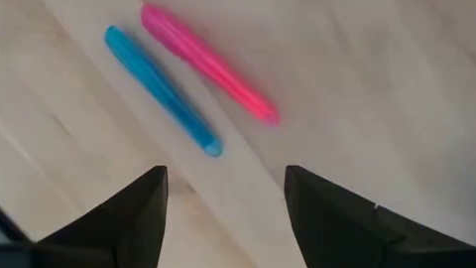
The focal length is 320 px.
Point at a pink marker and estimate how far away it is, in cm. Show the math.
Pixel: (171, 32)
Edges: (142, 8), (278, 122)
Size in the image = √((278 - 142)² + (122 - 8)²) = 177 px
Physical size ≈ 9.0 cm
Distance from the camera = focal length × physical size / size in the image = 320 × 9.0 / 177 = 16.3 cm
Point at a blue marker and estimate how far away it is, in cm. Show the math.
Pixel: (135, 60)
Edges: (107, 30), (221, 150)
Size in the image = √((221 - 107)² + (150 - 30)²) = 166 px
Physical size ≈ 8.9 cm
Distance from the camera = focal length × physical size / size in the image = 320 × 8.9 / 166 = 17.2 cm
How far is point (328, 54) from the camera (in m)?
0.151
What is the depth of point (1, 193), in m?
0.243
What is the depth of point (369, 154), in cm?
16.5
